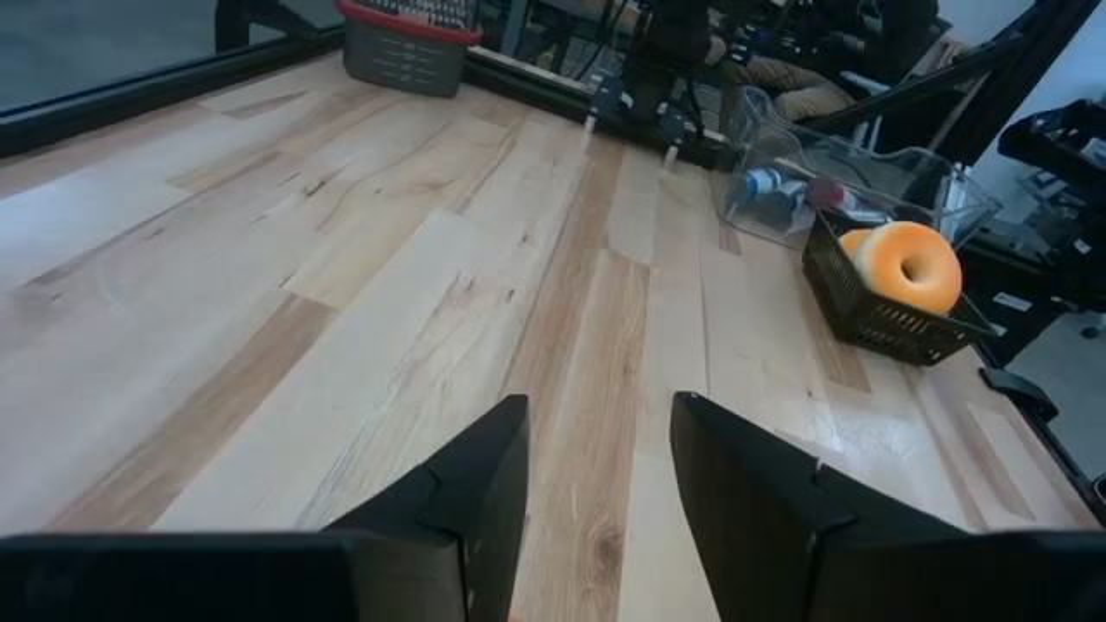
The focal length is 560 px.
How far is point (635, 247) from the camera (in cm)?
47.8
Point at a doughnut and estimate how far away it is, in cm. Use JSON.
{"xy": [854, 239], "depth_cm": 47.5}
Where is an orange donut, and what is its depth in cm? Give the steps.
Pixel: (908, 265)
Opposite edges: (898, 299), (924, 226)
Span in pixels = √((924 − 898)² + (299 − 226)²) = 77 px
True span ≈ 5.9 cm
Distance from the camera = focal length × true span ÷ span in pixels = 560 × 5.9 ÷ 77 = 42.9 cm
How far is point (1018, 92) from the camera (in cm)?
59.7
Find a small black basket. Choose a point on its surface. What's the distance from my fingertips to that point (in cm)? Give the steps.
Where the fingertips would meet: pixel (608, 414), depth ≈ 11.0 cm
Small black basket: pixel (920, 337), depth ≈ 43.5 cm
Forward = object depth − fingertip depth = 43.5 − 11.0 = 32.5 cm
Right of the fingertips ≈ 27.5 cm
Down from the fingertips ≈ -0.3 cm
Straight-line distance = √(forward² + right² + down²) = √(32.5² + 27.5² + (-0.3)²) = 42.6 cm
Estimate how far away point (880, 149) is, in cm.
67.9
